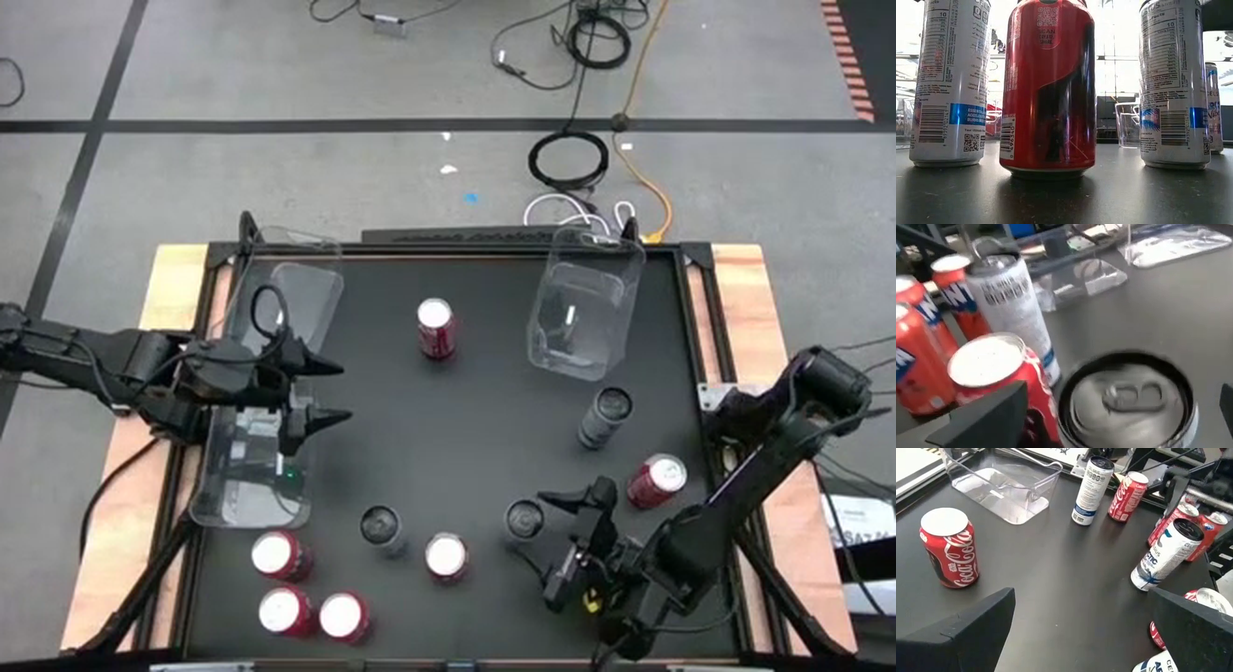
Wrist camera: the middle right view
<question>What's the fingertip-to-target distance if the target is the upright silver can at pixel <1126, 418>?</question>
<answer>1.2 cm.</answer>
